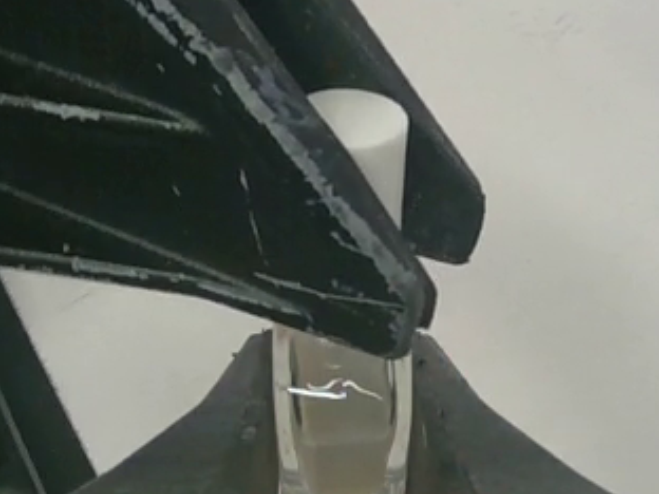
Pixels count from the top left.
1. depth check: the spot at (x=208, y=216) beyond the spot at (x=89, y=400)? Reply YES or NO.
NO
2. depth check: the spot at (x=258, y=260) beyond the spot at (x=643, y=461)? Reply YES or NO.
NO
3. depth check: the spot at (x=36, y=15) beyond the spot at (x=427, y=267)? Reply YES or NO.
NO
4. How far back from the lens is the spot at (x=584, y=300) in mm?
approx. 520 mm
